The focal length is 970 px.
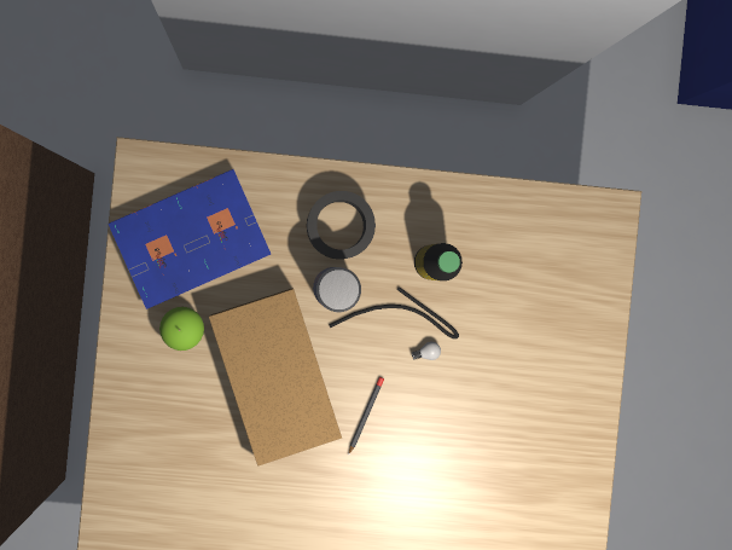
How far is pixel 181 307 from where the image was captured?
1.465 m

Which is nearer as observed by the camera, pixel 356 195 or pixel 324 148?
pixel 356 195

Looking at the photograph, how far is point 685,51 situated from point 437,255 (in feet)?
4.633

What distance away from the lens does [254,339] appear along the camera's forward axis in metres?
1.451

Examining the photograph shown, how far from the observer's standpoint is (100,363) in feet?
4.897

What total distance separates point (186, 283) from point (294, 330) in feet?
0.603

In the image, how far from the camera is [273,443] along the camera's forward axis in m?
1.455

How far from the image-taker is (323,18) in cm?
180.5

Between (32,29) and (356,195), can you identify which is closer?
(356,195)

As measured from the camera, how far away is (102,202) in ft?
7.832

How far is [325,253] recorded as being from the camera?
1.477m

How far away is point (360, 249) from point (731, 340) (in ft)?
4.730

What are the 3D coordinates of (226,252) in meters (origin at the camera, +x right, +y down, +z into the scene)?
(-0.216, -0.035, 1.484)

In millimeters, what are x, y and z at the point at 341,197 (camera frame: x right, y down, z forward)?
(-38, -118, 1478)

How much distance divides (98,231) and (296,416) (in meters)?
1.134

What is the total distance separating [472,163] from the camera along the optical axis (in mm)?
2476

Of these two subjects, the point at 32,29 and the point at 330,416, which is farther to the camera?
the point at 32,29
